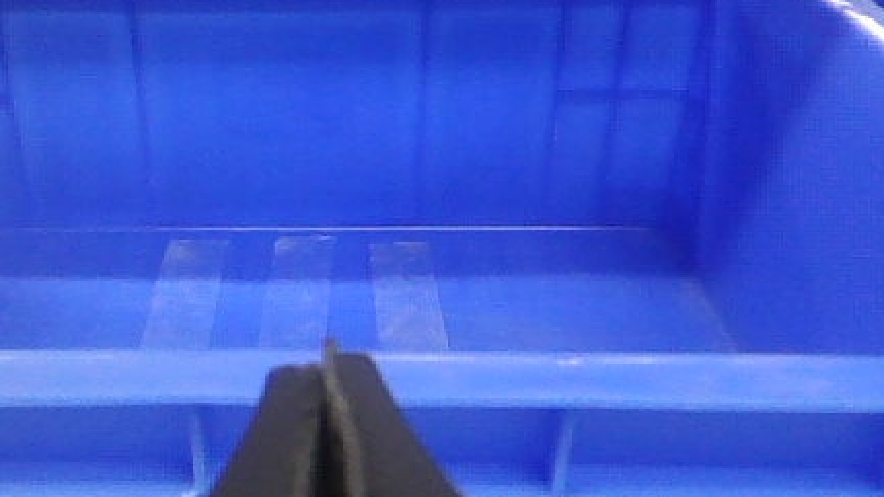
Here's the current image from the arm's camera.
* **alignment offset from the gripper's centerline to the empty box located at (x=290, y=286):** 0.9cm to the left, then 14.6cm down
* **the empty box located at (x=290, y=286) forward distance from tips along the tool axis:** 31.6cm
